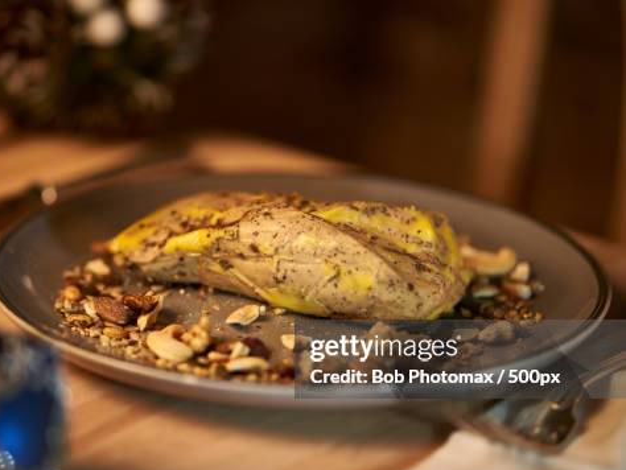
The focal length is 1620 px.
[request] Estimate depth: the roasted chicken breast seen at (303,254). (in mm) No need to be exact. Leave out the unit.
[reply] 662
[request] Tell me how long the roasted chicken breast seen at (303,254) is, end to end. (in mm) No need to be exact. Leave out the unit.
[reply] 144
